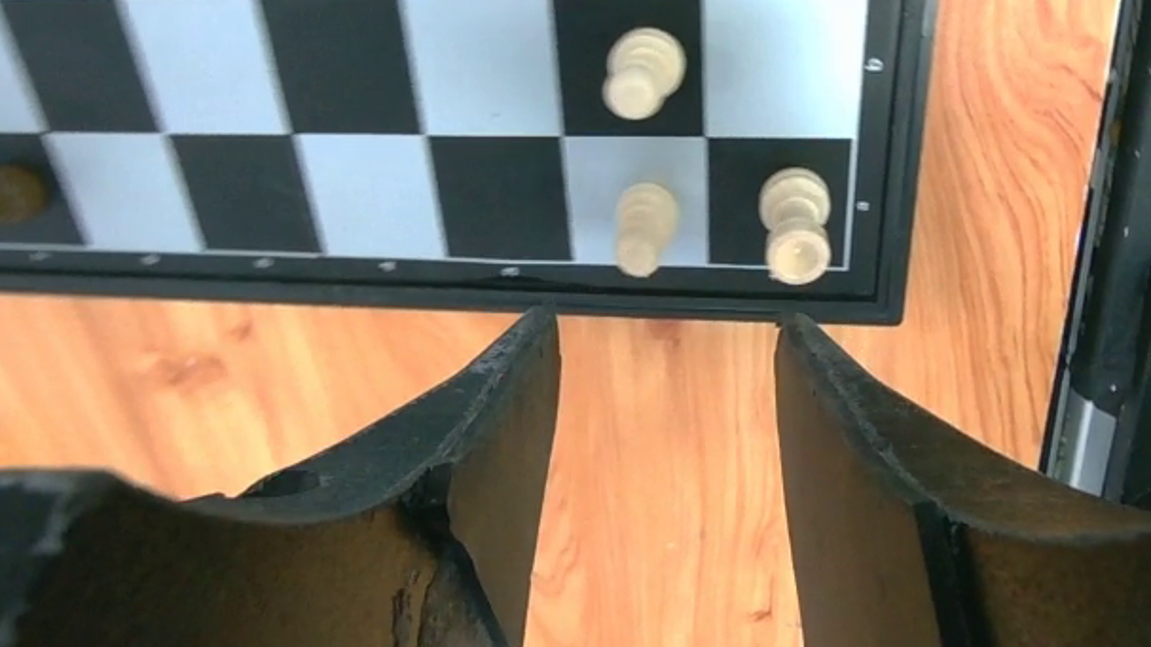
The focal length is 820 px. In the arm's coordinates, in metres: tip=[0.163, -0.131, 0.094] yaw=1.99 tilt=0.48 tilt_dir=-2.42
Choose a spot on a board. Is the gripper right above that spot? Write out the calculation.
Board: pixel (283, 2)
Spot straight below the gripper: (707, 195)
Error right in the image ≈ -0.103 m
Error up in the image ≈ 0.045 m
Image right, in the arm's axes = (cos(yaw), sin(yaw)) = (cos(1.99), sin(1.99)) = (-0.407, 0.913)
Image up, in the arm's axes = (-sin(yaw), cos(yaw)) = (-0.913, -0.407)
Move = error right * image right + error up * image up = -0.103 * (-0.407, 0.913) + 0.045 * (-0.913, -0.407) = (0.001, -0.112) m
Goal = tip + move = (0.163, -0.131) + (0.001, -0.112) = (0.164, -0.243) m
Distance to move = sqrt(0.001^2 + (-0.112)^2) = 0.112 m
Lined up (within 0.02 m)? 0.112 >= 0.02, so no
